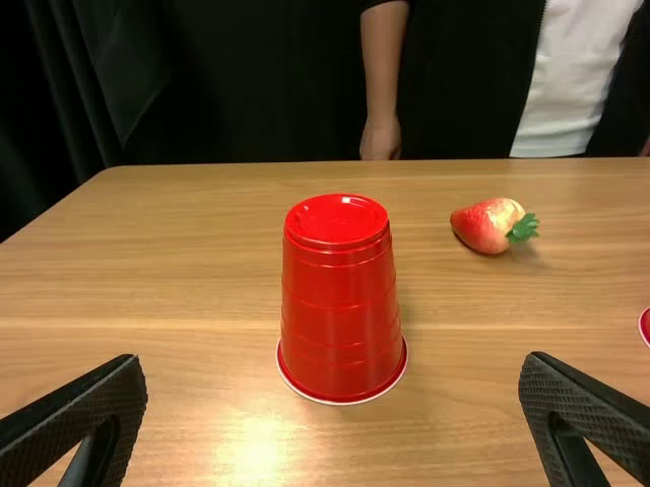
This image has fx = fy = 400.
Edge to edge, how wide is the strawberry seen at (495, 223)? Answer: 6.6 centimeters.
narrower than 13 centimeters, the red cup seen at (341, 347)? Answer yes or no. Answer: Yes.
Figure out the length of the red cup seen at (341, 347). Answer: 13.5 centimeters.
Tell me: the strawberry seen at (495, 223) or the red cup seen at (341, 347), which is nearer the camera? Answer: The red cup.
